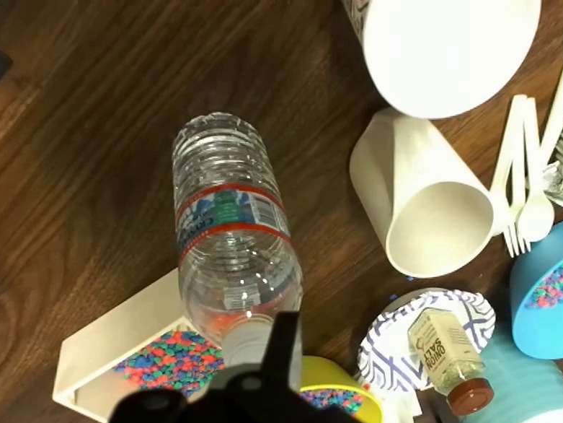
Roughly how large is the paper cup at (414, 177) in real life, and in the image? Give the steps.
Real size ≈ 12.7 cm
Edge pixels: (382, 110), (459, 268)
Size in the image = √((459 − 382)² + (268 − 110)²) = 176 px
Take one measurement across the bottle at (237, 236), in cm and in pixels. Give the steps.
Real size ≈ 5.8 cm
Edge pixels: (179, 253), (287, 223)
Size in the image = √((287 − 179)² + (253 − 223)²) = 112 px
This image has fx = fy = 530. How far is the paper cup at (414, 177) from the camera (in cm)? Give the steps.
Distance = focal length × real size ÷ size in the image = 530 × 12.7 ÷ 176 = 38.2 cm
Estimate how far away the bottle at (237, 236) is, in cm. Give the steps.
Distance = focal length × real size ÷ size in the image = 530 × 5.8 ÷ 112 = 27.4 cm
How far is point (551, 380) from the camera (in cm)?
55.7
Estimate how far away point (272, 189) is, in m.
0.313
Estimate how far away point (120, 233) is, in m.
0.411
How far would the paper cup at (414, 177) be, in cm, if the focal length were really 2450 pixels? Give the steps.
Distance = focal length × real size ÷ size in the image = 2450 × 12.7 ÷ 176 = 176.8 cm
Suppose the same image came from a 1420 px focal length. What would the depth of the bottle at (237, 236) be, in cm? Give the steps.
Distance = focal length × real size ÷ size in the image = 1420 × 5.8 ÷ 112 = 73.5 cm
